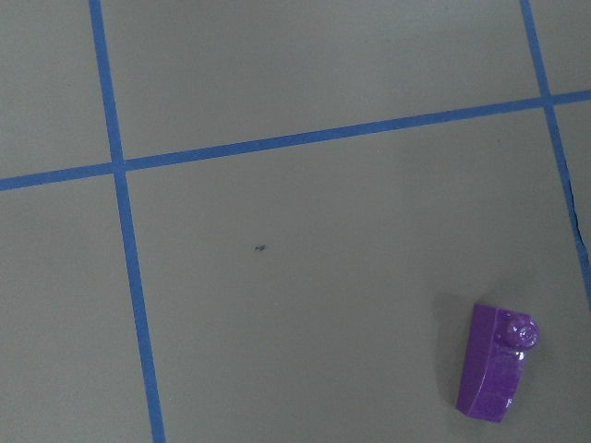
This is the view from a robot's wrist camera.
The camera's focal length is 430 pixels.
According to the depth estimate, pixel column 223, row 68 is 39 centimeters from the camera.
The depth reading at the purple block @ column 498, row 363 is 35 centimeters.
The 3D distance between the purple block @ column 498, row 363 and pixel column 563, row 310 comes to 10 centimeters.
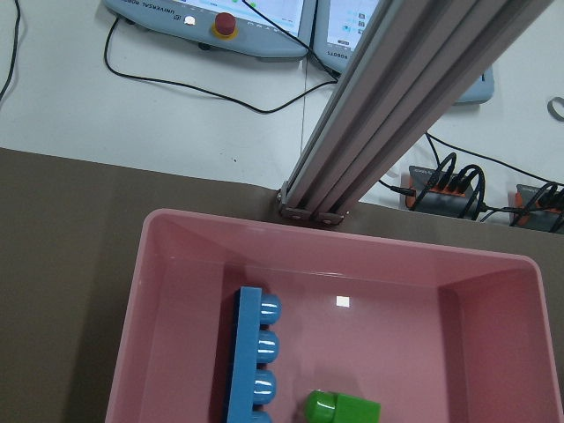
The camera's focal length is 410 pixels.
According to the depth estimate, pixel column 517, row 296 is 36 centimeters from the camera.
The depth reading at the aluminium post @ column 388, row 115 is 26 centimeters.
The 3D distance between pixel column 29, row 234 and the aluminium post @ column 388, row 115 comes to 33 centimeters.
